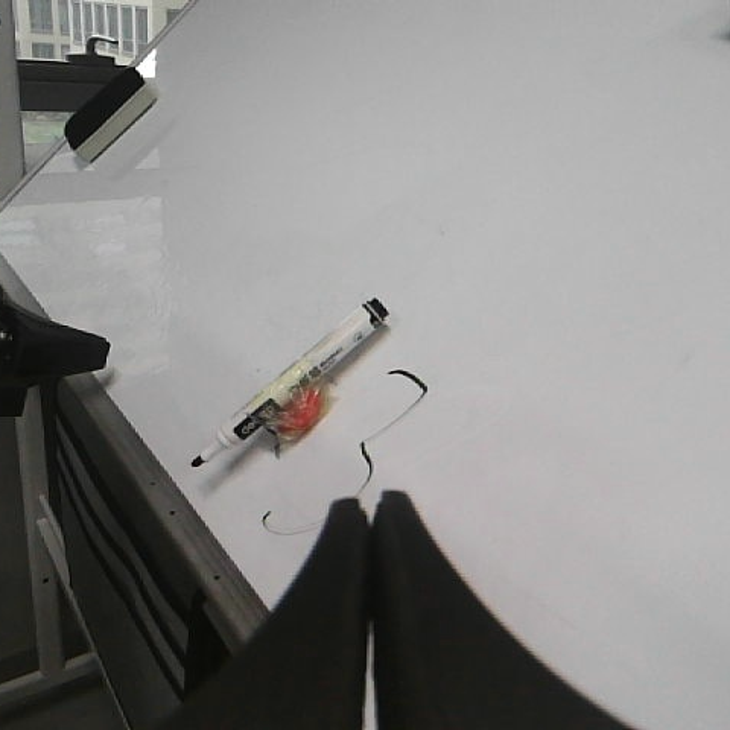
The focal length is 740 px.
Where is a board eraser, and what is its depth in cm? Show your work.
Location: (120, 102)
Opposite edges: (72, 148), (145, 79)
Apparent size = sqrt((145 - 72)^2 + (148 - 79)^2) = 100 px
Physical size: about 11.0 cm
Distance from the camera = focal length * physical size / apparent size = 740 * 11.0 / 100 = 81.4 cm
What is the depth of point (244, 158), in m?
0.636
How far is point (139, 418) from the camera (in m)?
0.510
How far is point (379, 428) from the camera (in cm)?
39.7
